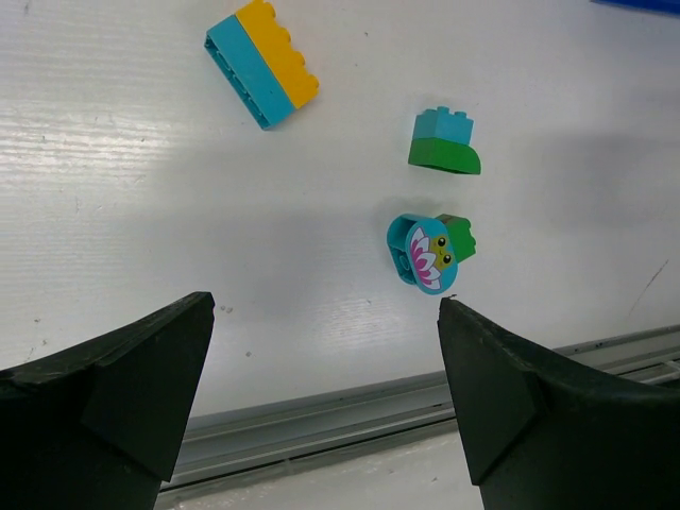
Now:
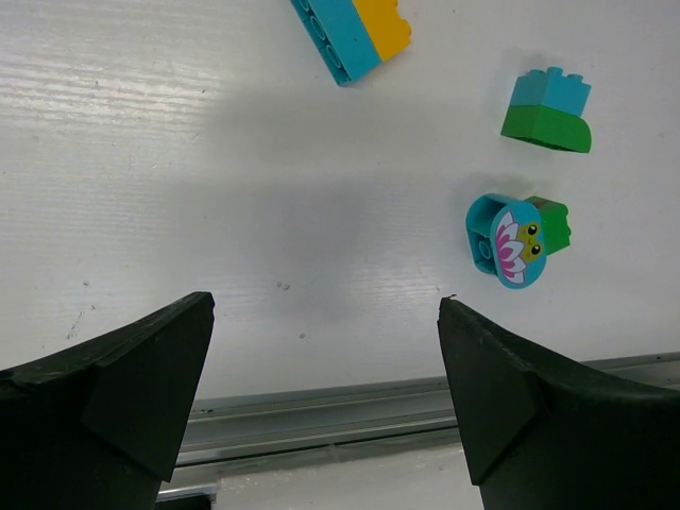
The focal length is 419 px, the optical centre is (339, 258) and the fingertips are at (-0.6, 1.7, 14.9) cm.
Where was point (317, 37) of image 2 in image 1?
[240, 91]
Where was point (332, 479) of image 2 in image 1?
[287, 492]
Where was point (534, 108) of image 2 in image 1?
[431, 140]
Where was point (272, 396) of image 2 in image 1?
[224, 416]
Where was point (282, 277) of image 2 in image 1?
[225, 301]
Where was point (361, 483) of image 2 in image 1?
[317, 494]
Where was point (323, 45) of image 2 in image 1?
[245, 97]
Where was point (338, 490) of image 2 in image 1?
[295, 503]
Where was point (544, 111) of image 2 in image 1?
[439, 142]
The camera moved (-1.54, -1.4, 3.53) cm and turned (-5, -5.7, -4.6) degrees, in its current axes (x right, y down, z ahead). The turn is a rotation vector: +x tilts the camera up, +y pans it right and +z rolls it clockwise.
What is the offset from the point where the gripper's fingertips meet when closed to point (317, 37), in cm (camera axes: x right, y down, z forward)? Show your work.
Same point in image 1: (240, 91)
Lens distortion: small
Corrected for the turn = (240, 91) rotated by (5, 5.7, 4.6) degrees = (295, 44)
Parallax in x = 295 - 317 = -22 px
Pixels from centre = 295 - 339 = -44 px
Depth = (focal length · move right - pixels from centre · move ahead) / parallax = (419 · (-1.54) - (-44) · 3.53) / (-22) = (-645.26 - (-155.32)) / (-22) = -489.94 / (-22) = 22.3 cm
Right of the camera = (x - centre x) · depth / focal length = (317 - 339) · 22.3 / 419 = -1.2 cm
Down from the camera = (y - centre y) · depth / focal length = (37 - 258) · 22.3 / 419 = -11.8 cm
From the fingertips = (right, down, depth) - fingertips = (-1.2, -11.8, 22.3) - (-0.6, 1.7, 14.9) = (-0.6, -13.5, 7.4) cm
Would closing now pinch that exact spot? no
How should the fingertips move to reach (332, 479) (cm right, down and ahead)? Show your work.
Same point in image 1: (287, 492)
Lens distortion: small
Corrected for the turn = (287, 492) rotated by (5, 5.7, 4.6) degrees = (314, 441)
Parallax in y = 441 - 479 = -38 px
Pixels from centre = 441 - 258 = 183 px
Depth = (focal length · move down - pixels from centre · move ahead) / parallax = (419 · (-1.4) - 183 · 3.53) / (-38) = (-586.6 - 645.99) / (-38) = -1232.59 / (-38) = 32.4 cm
Right of the camera ≈ -0.6 cm
Down from the camera ≈ 17.3 cm
From the fingertips = (right, down, depth) - fingertips = (-0.6, 17.3, 32.4) - (-0.6, 1.7, 14.9) = (0.0, 15.6, 17.5) cm
Would closing now pinch that exact spot? no
